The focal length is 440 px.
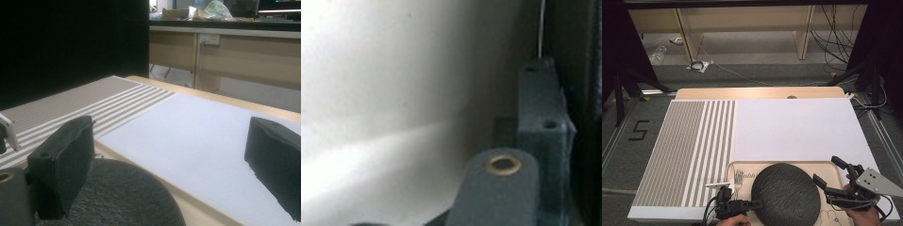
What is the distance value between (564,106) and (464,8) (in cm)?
4.1

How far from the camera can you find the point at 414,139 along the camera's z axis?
4.09 inches

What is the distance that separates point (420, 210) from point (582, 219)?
0.039m

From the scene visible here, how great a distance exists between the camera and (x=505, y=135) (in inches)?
3.57

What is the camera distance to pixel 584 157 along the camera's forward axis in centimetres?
8.4

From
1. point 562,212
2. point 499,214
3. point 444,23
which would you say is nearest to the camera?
point 499,214

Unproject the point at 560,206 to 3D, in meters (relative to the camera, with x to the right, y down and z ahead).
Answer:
(0.020, 0.017, 0.082)

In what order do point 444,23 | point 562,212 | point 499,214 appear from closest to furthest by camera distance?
point 499,214, point 562,212, point 444,23

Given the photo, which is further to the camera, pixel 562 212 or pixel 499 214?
pixel 562 212

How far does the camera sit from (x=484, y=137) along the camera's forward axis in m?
0.130

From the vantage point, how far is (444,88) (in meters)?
0.110

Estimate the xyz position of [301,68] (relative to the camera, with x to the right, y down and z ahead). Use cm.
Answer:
(-2.4, -0.8, 7.8)

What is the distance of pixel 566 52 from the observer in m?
0.100

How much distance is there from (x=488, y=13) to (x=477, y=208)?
72mm

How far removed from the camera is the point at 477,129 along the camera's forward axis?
125mm

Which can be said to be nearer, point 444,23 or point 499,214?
point 499,214

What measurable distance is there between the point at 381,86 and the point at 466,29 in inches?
1.28

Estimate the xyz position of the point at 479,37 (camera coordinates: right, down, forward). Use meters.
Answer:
(0.008, -0.021, 0.120)

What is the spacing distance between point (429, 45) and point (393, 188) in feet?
0.106

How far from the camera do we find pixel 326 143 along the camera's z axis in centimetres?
8.5

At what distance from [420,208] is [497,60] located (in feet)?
0.156

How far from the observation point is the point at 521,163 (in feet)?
0.241
